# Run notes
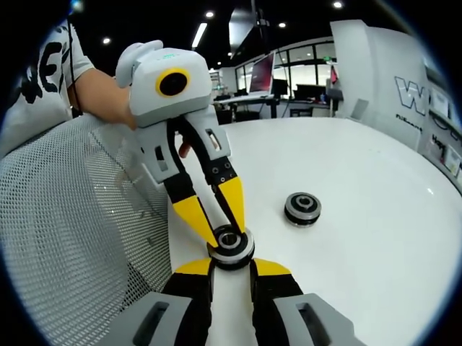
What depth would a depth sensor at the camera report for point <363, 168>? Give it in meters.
0.240 metres
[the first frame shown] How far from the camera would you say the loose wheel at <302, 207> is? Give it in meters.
0.148 metres
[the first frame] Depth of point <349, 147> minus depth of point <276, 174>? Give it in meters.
0.100 metres
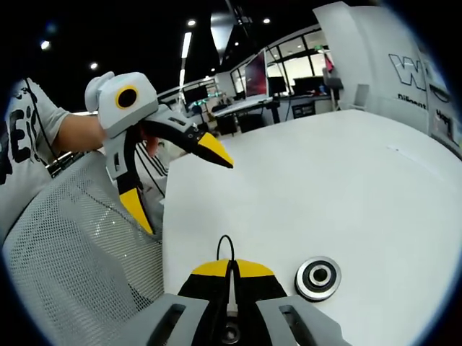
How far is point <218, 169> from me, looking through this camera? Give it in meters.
0.360 metres
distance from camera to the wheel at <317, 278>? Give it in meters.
0.093 metres
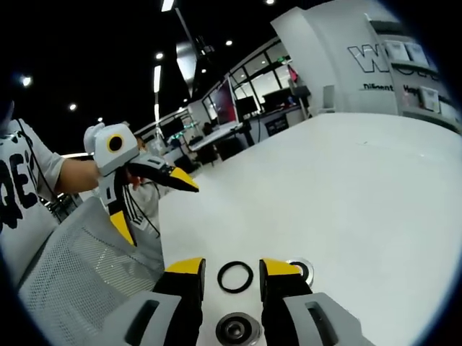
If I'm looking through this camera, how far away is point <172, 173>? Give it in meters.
0.217 metres
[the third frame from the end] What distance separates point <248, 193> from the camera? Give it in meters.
0.208 metres
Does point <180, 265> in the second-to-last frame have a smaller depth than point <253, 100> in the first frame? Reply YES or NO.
YES
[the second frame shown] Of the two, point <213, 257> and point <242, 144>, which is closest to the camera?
point <213, 257>
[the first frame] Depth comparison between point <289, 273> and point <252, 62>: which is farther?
point <252, 62>
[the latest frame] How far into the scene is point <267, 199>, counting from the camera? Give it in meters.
0.293 metres
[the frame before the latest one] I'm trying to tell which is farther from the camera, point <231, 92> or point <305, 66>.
point <231, 92>
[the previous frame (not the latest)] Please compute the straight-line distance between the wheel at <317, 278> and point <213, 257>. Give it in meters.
0.116 metres
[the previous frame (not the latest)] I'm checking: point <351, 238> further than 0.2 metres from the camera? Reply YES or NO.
NO
